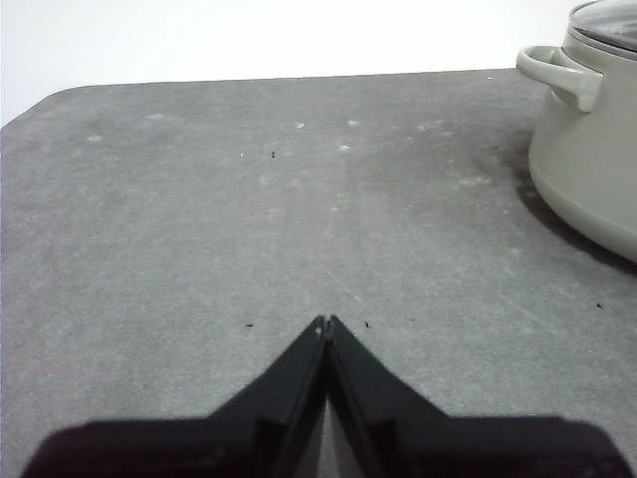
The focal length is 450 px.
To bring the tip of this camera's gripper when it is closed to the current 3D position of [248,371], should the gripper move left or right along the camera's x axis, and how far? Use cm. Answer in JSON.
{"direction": "left", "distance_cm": 4.3}

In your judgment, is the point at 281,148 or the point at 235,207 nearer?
the point at 235,207

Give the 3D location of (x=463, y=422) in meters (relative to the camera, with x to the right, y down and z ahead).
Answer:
(0.017, 0.023, 0.056)

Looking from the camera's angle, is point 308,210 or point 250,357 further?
point 308,210

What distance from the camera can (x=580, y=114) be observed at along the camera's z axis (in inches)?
11.97

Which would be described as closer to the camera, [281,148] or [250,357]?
[250,357]

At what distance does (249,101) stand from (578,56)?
429mm

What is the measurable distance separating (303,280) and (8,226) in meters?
0.262

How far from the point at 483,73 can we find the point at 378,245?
47.6 centimetres

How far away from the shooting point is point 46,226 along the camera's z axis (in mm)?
379

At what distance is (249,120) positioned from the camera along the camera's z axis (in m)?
0.565

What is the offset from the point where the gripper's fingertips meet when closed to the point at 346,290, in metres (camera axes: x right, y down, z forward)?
(0.014, 0.008, 0.174)

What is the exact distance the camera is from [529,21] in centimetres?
68.0

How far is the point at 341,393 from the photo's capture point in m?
0.095

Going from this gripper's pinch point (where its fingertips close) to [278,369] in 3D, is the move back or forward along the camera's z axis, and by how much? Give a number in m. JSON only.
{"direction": "back", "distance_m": 0.037}

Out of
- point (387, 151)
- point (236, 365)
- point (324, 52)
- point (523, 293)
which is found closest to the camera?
point (236, 365)

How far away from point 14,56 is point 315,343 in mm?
793

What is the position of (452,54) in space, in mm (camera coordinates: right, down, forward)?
(196, -287, 703)

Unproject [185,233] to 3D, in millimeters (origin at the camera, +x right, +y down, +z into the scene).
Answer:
(-113, -5, 366)

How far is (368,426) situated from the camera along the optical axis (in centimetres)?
7.2

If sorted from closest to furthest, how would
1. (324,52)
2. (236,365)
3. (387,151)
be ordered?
(236,365), (387,151), (324,52)

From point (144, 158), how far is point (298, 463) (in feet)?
1.498

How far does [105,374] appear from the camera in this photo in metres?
0.255

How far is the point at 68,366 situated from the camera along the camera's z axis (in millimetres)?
260

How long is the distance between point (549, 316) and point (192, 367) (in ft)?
0.715

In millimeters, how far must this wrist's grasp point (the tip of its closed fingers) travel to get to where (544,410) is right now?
158

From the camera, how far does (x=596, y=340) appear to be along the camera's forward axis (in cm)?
26.6
